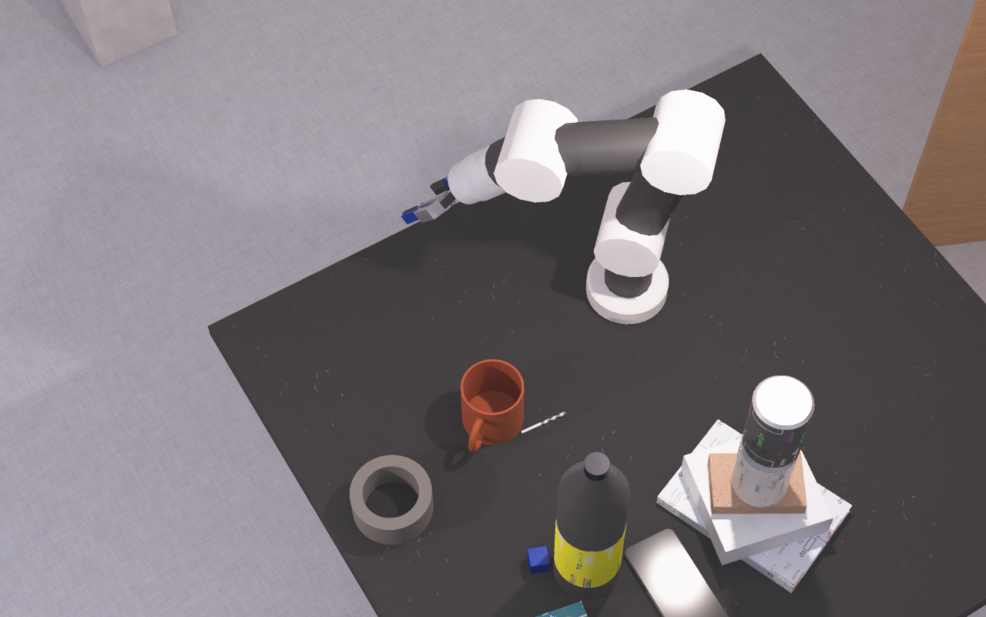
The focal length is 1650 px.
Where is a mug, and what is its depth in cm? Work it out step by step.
Location: (491, 402)
Edge pixels: (490, 359), (495, 444)
Span in the image = sqrt((495 - 490)^2 + (444 - 359)^2) = 85 px
Real span: about 11.7 cm
Depth = focal length * real span / span in the image = 1650 * 11.7 / 85 = 227.1 cm
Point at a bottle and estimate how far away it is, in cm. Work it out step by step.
Location: (590, 527)
Edge pixels: (556, 522), (625, 528)
Span in the image = sqrt((625 - 556)^2 + (528 - 522)^2) = 69 px
Real span: about 8.5 cm
Depth = focal length * real span / span in the image = 1650 * 8.5 / 69 = 203.3 cm
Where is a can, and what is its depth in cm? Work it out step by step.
Location: (777, 421)
Edge pixels: (749, 412), (806, 431)
Span in the image = sqrt((806 - 749)^2 + (431 - 412)^2) = 60 px
Real span: about 7.2 cm
Depth = focal length * real span / span in the image = 1650 * 7.2 / 60 = 198.0 cm
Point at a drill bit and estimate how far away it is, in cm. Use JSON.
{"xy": [540, 423], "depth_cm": 230.3}
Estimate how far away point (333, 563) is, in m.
2.962
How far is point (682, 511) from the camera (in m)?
2.214
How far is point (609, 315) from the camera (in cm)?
238.0
